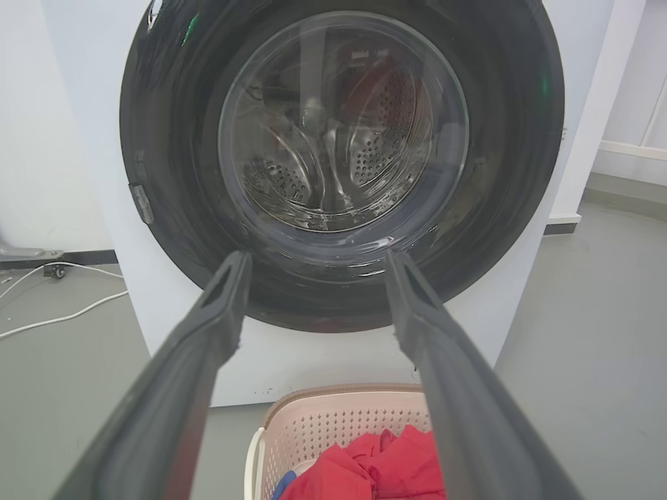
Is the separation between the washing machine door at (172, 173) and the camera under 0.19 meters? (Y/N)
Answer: N
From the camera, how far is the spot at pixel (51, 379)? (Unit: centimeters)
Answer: 69.9 centimeters
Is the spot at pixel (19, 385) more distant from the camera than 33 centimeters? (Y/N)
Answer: Y
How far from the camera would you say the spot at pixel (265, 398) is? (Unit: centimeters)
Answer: 61.9 centimeters
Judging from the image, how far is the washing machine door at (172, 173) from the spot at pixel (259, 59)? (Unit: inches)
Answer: 6.3 inches
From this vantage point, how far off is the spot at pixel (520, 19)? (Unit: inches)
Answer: 12.7 inches
